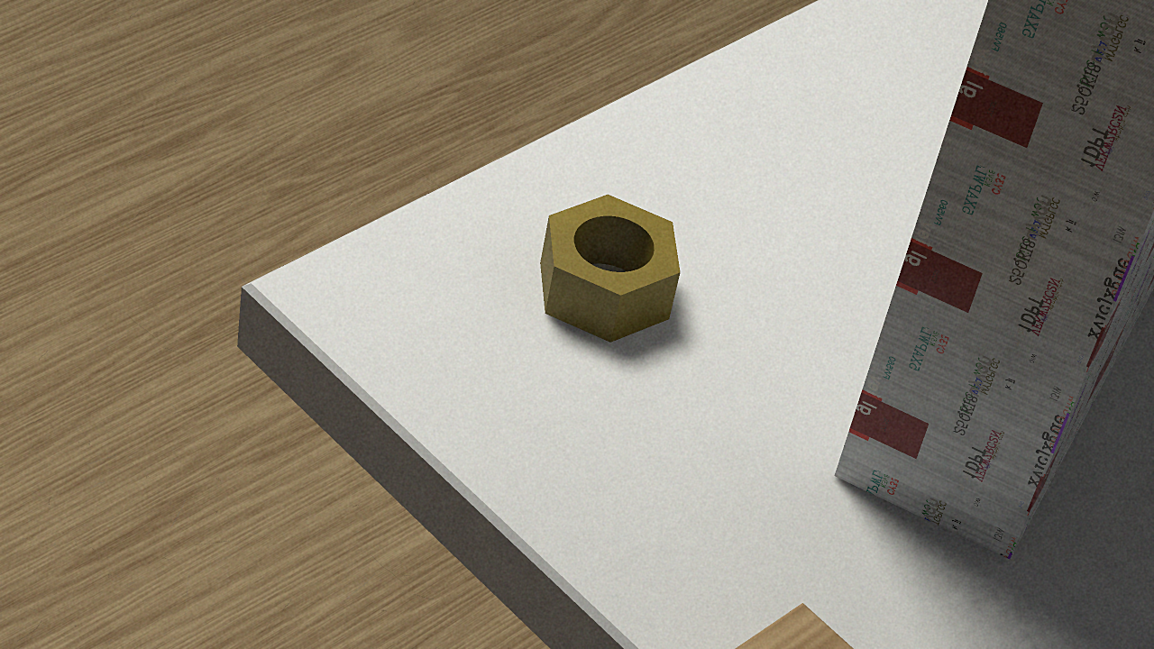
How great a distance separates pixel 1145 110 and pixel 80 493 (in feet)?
3.49

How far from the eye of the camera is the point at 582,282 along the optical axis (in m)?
0.76

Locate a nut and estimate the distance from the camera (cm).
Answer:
(600, 289), 75.5 cm

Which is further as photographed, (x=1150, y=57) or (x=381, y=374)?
(x=381, y=374)

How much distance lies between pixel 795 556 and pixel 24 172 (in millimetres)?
1149

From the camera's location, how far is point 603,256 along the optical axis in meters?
0.79

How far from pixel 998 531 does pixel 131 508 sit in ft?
3.06

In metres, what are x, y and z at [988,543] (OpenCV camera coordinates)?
(0.118, 0.063, 0.728)

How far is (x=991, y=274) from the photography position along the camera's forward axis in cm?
66.8

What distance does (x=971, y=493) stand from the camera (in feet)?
2.36

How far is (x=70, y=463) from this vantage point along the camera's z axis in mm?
1584

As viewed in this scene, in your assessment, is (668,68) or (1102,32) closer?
(1102,32)

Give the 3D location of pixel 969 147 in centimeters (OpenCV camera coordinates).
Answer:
(10.0, -4.5, 64.7)

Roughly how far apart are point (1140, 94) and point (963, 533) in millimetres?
166

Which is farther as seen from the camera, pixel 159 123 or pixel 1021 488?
pixel 159 123

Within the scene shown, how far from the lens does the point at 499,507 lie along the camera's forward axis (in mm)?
715

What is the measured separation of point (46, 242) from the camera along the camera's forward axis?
1.72 meters

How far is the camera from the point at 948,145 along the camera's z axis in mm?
650
